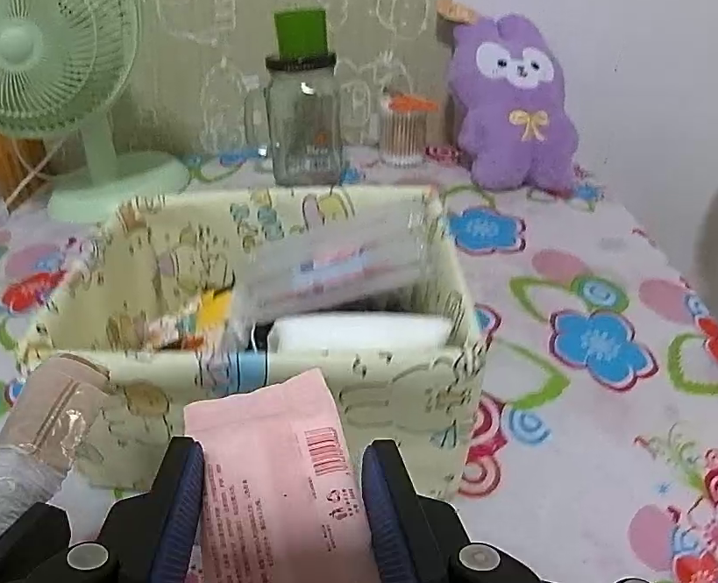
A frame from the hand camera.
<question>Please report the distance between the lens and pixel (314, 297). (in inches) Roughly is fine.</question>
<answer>11 inches</answer>
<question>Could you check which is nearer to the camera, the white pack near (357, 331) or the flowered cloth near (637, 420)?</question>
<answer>The white pack</answer>
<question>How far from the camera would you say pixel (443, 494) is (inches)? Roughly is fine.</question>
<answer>9 inches</answer>
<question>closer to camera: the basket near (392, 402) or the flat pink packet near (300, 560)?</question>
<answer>The flat pink packet</answer>
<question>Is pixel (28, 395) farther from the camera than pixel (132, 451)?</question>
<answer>No</answer>
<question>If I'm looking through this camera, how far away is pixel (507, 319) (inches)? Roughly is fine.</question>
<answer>14 inches</answer>
